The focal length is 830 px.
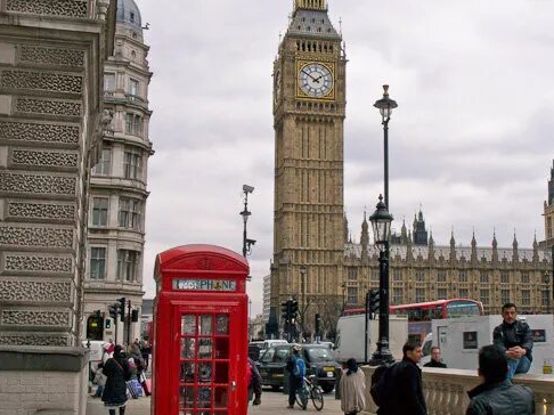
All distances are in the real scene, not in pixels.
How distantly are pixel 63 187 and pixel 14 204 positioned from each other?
63cm

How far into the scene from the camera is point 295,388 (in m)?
24.3

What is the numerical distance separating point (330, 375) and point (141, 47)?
110 ft

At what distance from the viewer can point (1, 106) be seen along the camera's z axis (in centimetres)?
1089

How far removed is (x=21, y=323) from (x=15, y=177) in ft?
6.06

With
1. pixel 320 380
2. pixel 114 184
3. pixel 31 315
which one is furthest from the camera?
pixel 114 184

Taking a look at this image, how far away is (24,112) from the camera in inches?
430

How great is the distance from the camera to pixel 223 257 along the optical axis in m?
9.81

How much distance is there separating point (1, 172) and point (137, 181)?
4683 centimetres

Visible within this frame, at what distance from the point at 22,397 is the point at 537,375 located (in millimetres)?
5573

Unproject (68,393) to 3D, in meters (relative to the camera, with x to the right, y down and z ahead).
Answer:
(-2.14, 1.93, 8.67)

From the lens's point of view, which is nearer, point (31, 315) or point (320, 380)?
point (31, 315)

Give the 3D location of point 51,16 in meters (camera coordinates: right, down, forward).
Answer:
(-2.95, -2.51, 11.18)

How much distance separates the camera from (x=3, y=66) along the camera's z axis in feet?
36.2

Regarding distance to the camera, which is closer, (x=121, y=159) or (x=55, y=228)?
(x=55, y=228)

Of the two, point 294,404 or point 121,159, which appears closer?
point 294,404

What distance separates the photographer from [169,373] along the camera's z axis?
9420mm

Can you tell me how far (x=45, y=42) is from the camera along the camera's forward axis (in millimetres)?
11209

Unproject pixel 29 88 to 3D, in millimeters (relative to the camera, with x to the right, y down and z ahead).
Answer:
(-3196, -1538, 11003)

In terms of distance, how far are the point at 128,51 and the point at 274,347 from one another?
27915 mm

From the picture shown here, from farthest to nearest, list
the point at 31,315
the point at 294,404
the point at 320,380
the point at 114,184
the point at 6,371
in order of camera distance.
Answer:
the point at 114,184
the point at 320,380
the point at 294,404
the point at 31,315
the point at 6,371

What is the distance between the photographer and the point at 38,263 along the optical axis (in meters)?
10.7

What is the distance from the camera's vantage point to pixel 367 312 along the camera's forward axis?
84.7ft
